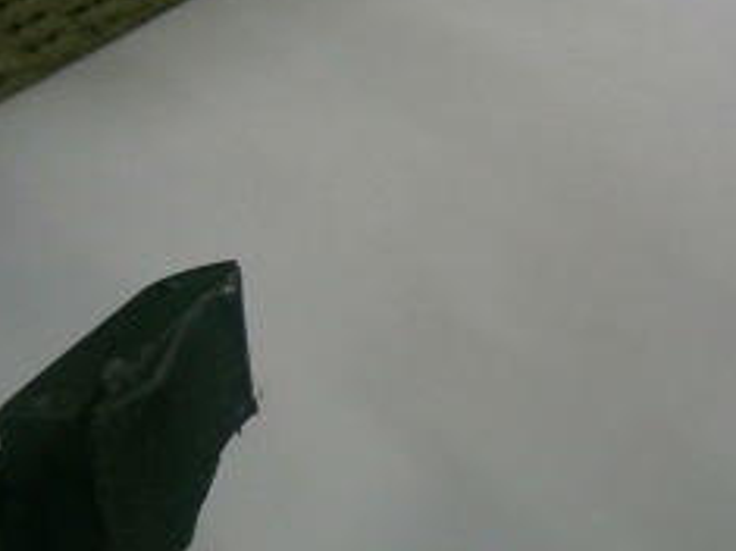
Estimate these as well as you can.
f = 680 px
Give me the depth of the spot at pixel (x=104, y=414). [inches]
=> 2.6 in
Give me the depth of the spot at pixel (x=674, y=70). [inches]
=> 10.4 in
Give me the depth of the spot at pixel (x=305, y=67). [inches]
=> 11.9 in
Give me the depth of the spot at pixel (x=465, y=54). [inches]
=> 11.5 in
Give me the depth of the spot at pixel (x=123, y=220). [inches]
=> 10.6 in
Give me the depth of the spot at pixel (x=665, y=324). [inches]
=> 8.0 in
